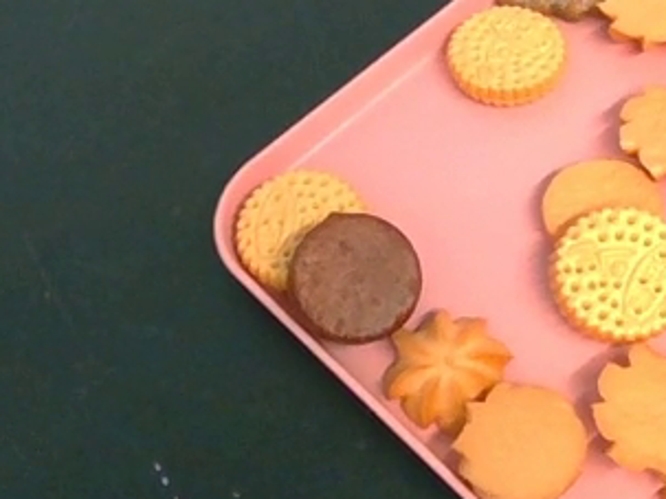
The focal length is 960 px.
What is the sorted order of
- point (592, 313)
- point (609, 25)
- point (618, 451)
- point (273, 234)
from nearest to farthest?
point (618, 451), point (592, 313), point (273, 234), point (609, 25)

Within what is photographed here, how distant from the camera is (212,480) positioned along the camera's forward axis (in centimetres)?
32.3

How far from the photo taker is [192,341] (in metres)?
0.350

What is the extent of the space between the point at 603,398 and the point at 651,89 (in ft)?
0.412

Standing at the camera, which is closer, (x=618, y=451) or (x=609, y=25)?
(x=618, y=451)

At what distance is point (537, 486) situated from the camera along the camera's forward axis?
0.279m

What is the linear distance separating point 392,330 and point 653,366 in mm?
86

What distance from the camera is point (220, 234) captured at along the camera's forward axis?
35.4 cm

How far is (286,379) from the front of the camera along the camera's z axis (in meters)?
0.335

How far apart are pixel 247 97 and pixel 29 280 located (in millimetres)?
110

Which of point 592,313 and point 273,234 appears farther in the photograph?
point 273,234

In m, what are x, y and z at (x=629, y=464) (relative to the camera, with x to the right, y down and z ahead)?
(0.089, 0.065, 0.280)

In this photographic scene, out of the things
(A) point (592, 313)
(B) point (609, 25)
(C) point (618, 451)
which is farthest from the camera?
(B) point (609, 25)

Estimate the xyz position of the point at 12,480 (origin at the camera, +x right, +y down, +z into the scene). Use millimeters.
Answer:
(-104, 76, 337)

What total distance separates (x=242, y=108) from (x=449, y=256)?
113 millimetres

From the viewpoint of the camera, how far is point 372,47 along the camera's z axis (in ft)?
1.321

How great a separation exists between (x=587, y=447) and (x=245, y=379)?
119 mm

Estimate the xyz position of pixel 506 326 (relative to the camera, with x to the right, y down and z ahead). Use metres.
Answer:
(0.060, 0.026, 0.325)

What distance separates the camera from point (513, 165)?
356 millimetres

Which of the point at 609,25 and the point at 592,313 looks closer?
the point at 592,313

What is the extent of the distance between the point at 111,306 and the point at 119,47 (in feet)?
0.420

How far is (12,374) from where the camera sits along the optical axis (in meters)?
0.358

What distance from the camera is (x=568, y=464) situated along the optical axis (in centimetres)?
28.2
